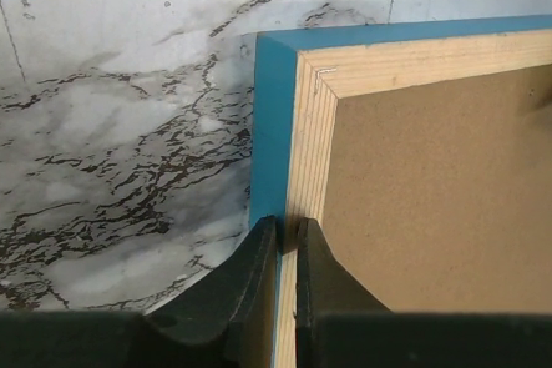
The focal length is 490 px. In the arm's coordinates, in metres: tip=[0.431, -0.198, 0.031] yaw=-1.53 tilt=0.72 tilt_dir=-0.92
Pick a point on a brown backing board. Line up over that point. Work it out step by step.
Brown backing board: at (461, 210)
Going straight down, the gripper lands at: (287, 228)
Offset right in the picture ~ 0.096 m
Offset up in the picture ~ -0.033 m (as if seen from straight overhead; perspective puts the point's pixel above the landing spot)
Picture right, in the arm's axes = (cos(yaw), sin(yaw)) = (cos(-1.53), sin(-1.53)) = (0.041, -0.999)
Picture up, in the arm's axes = (-sin(yaw), cos(yaw)) = (0.999, 0.041)
Move = offset right * picture right + offset up * picture up = 0.096 * (0.041, -0.999) + (-0.033) * (0.999, 0.041) = (-0.029, -0.097) m
Target = tip + move = (0.431, -0.198) + (-0.029, -0.097) = (0.402, -0.295) m
Distance to move = sqrt((-0.029)**2 + (-0.097)**2) = 0.101 m
Lined up already (within 0.02 m)? 0.101 >= 0.02, so no
